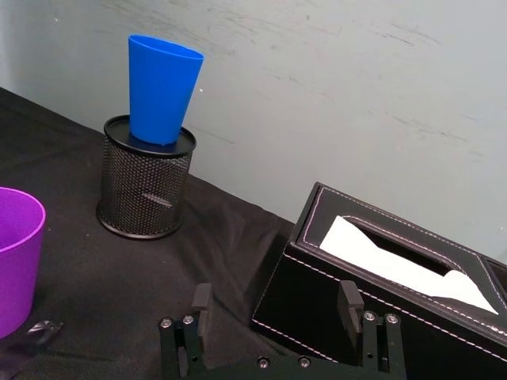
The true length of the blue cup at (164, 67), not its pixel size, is 0.09 m.
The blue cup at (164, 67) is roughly 0.05 m across.
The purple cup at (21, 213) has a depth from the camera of 0.20 m.
